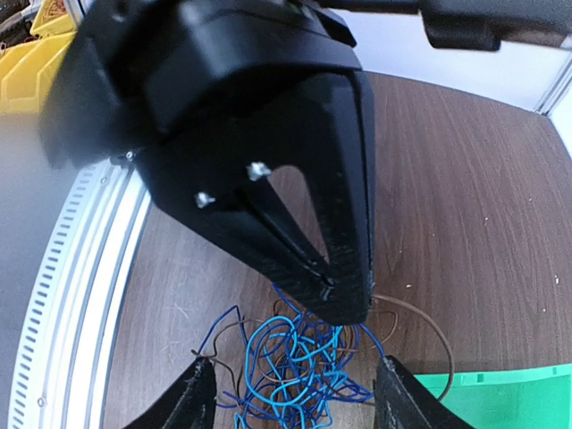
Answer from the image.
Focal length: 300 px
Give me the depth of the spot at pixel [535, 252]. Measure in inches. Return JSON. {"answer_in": 12.2}
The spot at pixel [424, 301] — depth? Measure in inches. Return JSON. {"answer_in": 11.0}
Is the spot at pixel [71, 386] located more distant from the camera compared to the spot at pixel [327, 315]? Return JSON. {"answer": true}
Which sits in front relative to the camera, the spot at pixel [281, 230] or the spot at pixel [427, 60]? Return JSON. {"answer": "spot at pixel [281, 230]"}
